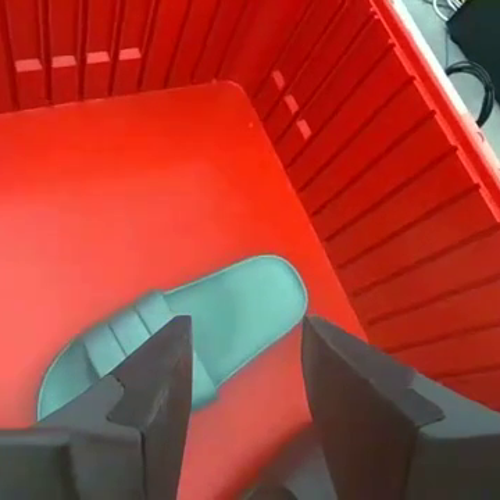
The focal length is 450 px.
1. What's the fingertip-to-target distance if the target is the teal slide, in m?
0.300 metres
